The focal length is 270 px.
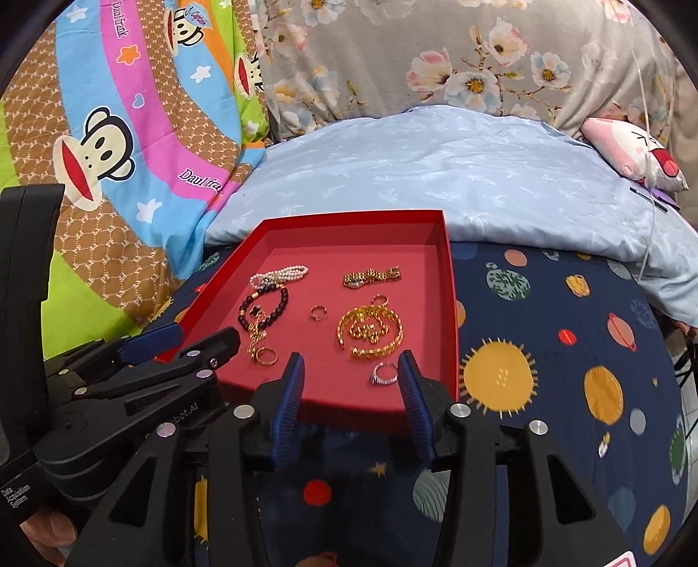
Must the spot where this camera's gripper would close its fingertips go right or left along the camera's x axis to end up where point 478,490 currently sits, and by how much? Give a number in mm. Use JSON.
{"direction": "right", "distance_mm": 28}

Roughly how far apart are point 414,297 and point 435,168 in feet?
1.039

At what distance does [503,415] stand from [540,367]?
0.058m

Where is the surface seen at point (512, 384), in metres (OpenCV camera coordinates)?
(0.125, 0.071, 0.174)

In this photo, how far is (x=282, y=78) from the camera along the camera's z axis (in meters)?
0.804

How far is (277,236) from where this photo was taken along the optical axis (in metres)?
0.363

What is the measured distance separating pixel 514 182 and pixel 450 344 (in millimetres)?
375

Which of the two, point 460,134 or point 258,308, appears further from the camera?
point 460,134

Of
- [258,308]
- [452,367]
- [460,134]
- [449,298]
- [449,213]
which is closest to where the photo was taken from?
[452,367]

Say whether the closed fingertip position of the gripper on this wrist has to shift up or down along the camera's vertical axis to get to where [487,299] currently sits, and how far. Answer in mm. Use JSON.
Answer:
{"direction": "up", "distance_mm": 30}

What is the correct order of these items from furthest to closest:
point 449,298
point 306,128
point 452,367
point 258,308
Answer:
point 306,128 → point 258,308 → point 449,298 → point 452,367

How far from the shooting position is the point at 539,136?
64.4 centimetres

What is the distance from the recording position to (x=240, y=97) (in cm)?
67.5

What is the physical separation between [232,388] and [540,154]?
0.824 meters

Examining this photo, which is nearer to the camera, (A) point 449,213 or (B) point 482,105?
(A) point 449,213

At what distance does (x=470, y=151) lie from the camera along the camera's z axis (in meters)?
0.525

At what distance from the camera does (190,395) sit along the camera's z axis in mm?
81

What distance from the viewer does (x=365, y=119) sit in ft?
2.892

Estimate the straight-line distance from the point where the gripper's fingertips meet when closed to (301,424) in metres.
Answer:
0.089

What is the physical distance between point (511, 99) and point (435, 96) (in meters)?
0.304

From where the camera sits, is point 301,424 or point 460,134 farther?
point 460,134

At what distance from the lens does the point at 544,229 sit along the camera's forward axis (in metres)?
0.270

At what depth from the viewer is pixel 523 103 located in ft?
2.179

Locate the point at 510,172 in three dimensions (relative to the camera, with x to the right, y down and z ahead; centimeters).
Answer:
(30.8, -23.4, 41.7)

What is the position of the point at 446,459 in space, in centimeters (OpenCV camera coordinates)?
(2.7, 4.7, 6.3)

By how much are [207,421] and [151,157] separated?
1.976ft

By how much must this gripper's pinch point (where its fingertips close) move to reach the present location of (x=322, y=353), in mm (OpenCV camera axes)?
(-26, 16, 104)
